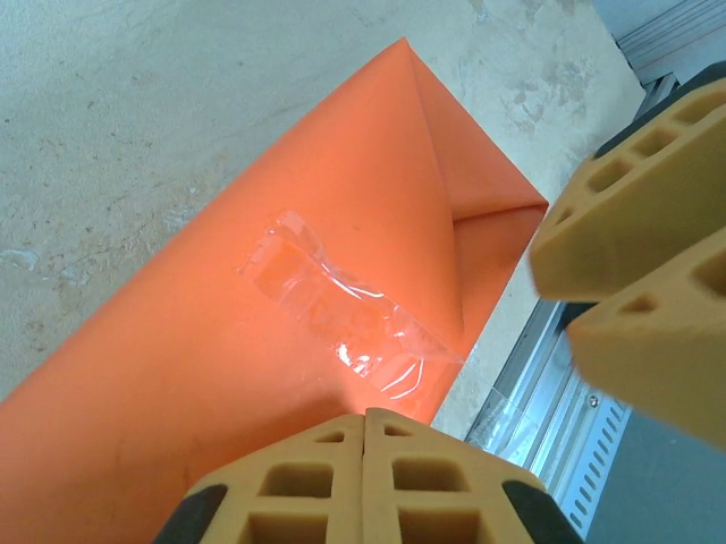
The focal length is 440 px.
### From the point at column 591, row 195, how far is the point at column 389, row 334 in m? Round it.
Approx. 0.06 meters

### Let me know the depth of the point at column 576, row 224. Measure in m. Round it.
Approx. 0.10 meters

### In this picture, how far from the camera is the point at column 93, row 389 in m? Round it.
Approx. 0.07 meters

